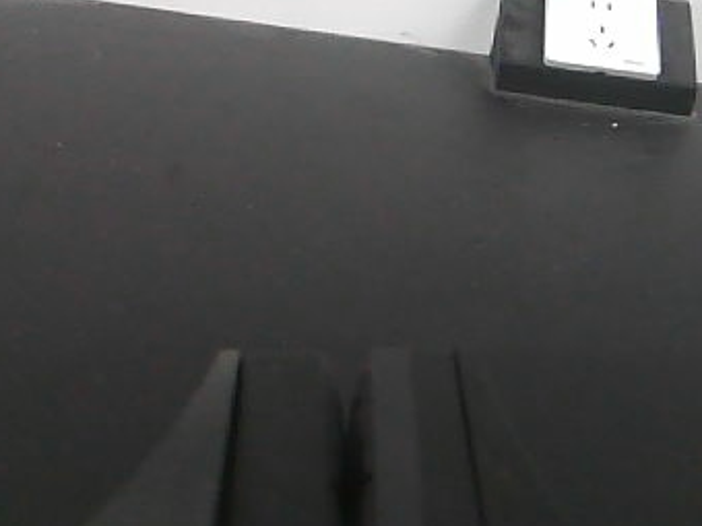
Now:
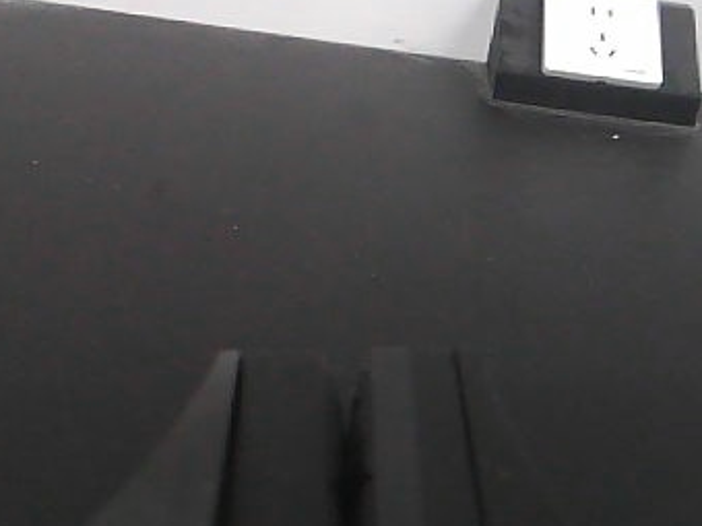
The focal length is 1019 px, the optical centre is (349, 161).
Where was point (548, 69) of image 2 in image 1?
[549, 60]
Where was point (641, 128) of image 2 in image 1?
[639, 117]
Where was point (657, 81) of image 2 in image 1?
[654, 72]
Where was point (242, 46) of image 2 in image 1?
[253, 38]
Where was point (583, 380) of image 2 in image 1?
[581, 349]
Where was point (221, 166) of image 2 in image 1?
[236, 151]
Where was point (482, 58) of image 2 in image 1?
[485, 50]
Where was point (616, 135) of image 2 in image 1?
[615, 123]
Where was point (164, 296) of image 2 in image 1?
[185, 269]
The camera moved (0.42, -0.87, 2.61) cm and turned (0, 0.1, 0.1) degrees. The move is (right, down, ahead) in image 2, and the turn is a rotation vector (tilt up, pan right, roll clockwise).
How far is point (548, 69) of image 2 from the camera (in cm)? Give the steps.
Same point in image 1: (549, 60)
Lens distortion: small
Corrected for the turn = (549, 60) rotated by (0, -0.1, -0.1) degrees = (547, 60)
Shift in y = 60 − 69 = -9 px, too small to triangulate
Estimated depth ≈ 73.8 cm
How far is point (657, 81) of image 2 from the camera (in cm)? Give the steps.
Same point in image 1: (654, 72)
Lens distortion: small
Corrected for the turn = (654, 72) rotated by (0, -0.1, -0.1) degrees = (652, 72)
Shift in y = 72 − 81 = -9 px, too small to triangulate
Estimated depth ≈ 73.6 cm
